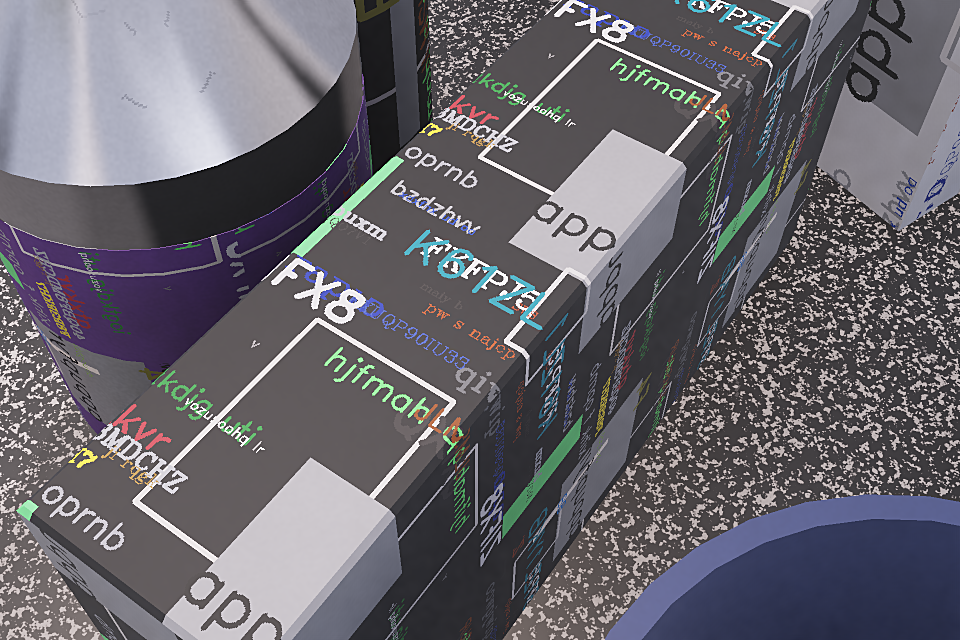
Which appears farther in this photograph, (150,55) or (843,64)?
(843,64)

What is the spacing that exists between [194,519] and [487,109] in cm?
7.6

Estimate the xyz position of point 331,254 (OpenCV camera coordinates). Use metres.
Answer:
(-0.020, -0.009, 0.153)

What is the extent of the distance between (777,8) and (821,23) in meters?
0.011

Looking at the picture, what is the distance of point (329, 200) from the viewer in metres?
0.181

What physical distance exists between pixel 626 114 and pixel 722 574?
0.076 m

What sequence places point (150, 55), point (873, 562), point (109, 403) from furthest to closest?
point (109, 403)
point (150, 55)
point (873, 562)

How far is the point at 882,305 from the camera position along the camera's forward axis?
0.262 meters

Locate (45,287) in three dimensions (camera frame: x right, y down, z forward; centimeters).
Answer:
(-6.9, -0.5, 17.9)

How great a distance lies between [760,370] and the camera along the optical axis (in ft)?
0.824

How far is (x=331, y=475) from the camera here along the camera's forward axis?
13.3 cm

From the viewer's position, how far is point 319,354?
143mm

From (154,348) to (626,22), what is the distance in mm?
93

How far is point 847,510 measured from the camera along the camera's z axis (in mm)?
124

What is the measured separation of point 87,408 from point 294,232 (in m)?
0.065

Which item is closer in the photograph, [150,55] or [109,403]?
[150,55]

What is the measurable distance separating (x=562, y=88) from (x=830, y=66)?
69 millimetres

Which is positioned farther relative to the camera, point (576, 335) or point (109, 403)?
point (109, 403)

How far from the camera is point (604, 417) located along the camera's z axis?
0.643 ft

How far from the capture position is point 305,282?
15.0 cm

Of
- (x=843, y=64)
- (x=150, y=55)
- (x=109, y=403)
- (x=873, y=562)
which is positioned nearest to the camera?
(x=873, y=562)

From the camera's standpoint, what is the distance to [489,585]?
184 mm

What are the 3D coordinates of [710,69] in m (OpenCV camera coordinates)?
(0.036, -0.039, 0.176)
